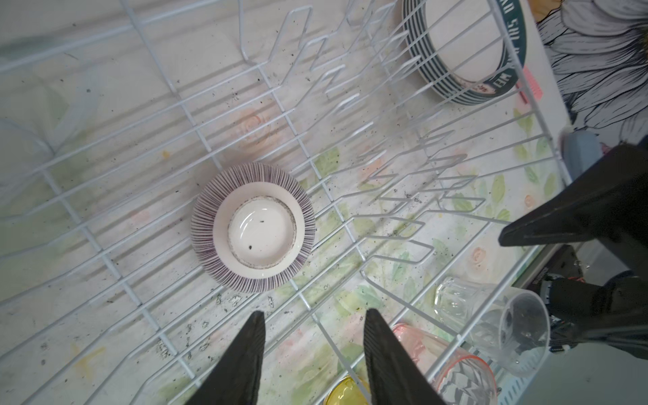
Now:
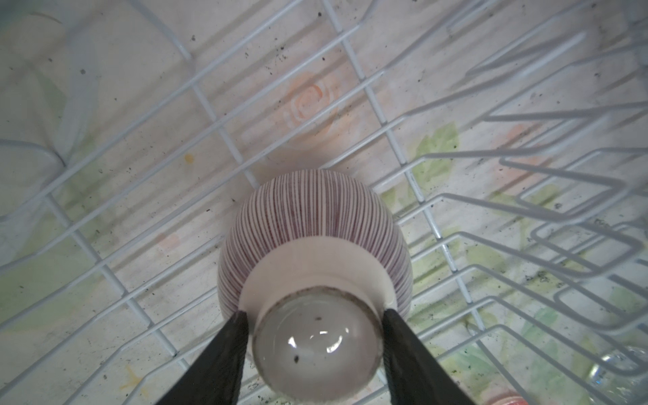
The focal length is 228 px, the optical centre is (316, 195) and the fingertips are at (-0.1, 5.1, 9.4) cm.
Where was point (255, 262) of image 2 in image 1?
[224, 197]
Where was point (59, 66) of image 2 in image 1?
[68, 85]
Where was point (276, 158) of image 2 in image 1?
[231, 158]
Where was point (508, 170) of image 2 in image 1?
[367, 169]
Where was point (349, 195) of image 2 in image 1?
[276, 169]
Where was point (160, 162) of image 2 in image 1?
[141, 155]
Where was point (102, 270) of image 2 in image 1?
[83, 229]
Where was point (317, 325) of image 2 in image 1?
[262, 225]
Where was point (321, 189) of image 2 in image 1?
[260, 165]
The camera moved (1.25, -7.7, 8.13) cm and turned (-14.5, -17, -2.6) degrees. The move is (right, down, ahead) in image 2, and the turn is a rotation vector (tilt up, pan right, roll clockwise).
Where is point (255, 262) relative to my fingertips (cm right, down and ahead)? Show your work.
Same point in image 1: (224, 197)
Lens distortion: small
Corrected for the turn = (224, 197) rotated by (14.5, 17, 2.6) degrees = (296, 137)
Disparity in y = 137 - 262 = -125 px
Pixels from centre = 137 - 195 = -58 px
Depth = (focal length * move down - pixels from centre * move ahead) / disparity = (228 * (-7.7) - (-58) * 8.13) / (-125) = (-1755.6 - (-471.54)) / (-125) = -1284.06 / (-125) = 10.3 cm
Right of the camera ~ -2.7 cm
Down from the camera ~ 2.8 cm
Offset = (right, down, depth) - fingertips = (-2.7, 2.8, 10.3) - (-0.1, 5.1, 9.4) = (-2.6, -2.3, 0.9) cm
Between the fingers? no
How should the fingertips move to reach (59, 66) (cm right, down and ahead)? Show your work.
Same point in image 1: (68, 85)
Lens distortion: small
Corrected for the turn = (68, 85) rotated by (14.5, 17, 2.6) degrees = (164, 32)
Disparity in x = 164 - 59 = 105 px
Pixels from centre = 164 - 316 = -152 px
Depth = (focal length * move right - pixels from centre * move ahead) / disparity = (228 * 1.25 - (-152) * 8.13) / 105 = (285 - (-1235.76)) / 105 = 1520.76 / 105 = 14.5 cm
Right of the camera ~ -16.4 cm
Down from the camera ~ -7.7 cm
Offset = (right, down, depth) - fingertips = (-16.4, -7.7, 14.5) - (-0.1, 5.1, 9.4) = (-16.3, -12.8, 5.1) cm
Between the fingers? no
